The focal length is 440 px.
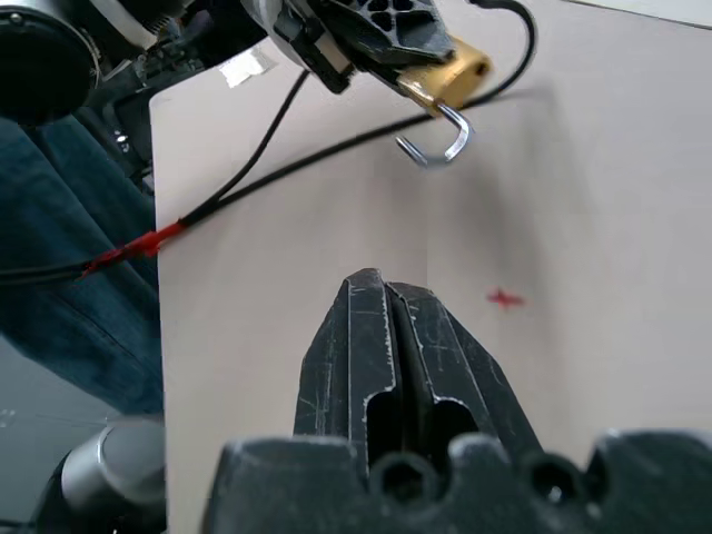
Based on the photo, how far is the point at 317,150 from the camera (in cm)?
32.3

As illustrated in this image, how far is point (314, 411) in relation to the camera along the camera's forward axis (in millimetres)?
63

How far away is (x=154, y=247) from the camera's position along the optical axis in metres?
0.32

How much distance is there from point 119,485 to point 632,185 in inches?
15.12

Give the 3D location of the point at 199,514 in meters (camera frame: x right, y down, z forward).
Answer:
(-0.061, 0.099, 0.173)

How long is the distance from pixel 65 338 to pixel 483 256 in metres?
0.60

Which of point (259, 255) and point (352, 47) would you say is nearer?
point (352, 47)

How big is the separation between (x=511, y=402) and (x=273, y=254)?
0.21 meters

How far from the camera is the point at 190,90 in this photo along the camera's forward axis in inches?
21.11

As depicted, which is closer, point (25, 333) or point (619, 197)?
point (619, 197)

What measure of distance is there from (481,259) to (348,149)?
0.474 feet

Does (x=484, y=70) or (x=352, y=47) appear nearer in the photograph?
(x=484, y=70)

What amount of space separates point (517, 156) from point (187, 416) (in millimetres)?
219

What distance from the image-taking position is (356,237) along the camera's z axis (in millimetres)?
248

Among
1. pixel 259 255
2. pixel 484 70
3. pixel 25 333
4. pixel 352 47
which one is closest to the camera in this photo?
pixel 484 70

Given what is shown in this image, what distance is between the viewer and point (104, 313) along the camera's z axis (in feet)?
1.97

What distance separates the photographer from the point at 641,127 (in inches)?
8.90

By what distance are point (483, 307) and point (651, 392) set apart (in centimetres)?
6.6

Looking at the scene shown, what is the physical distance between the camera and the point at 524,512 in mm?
46

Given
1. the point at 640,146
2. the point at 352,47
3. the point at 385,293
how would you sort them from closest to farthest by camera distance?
the point at 385,293 < the point at 352,47 < the point at 640,146

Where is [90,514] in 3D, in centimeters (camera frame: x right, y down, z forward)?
(-19.3, 18.4, 32.0)

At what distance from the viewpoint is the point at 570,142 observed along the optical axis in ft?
0.78

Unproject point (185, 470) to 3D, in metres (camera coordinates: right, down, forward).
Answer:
(-0.072, 0.088, 0.188)
